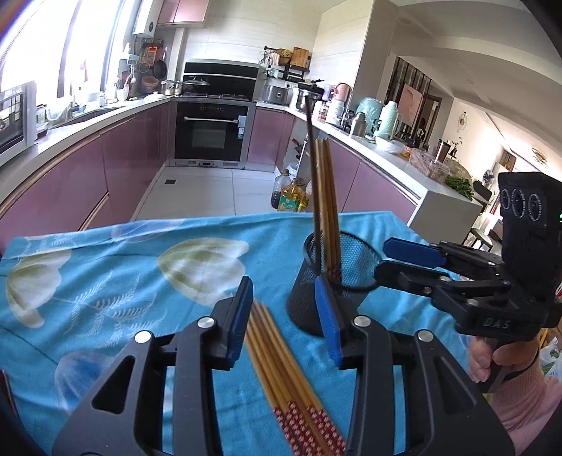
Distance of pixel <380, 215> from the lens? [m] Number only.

0.53

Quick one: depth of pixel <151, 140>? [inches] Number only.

58

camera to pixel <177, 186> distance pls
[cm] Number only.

184

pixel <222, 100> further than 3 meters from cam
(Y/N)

N.

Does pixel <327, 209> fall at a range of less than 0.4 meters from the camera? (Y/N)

Y.

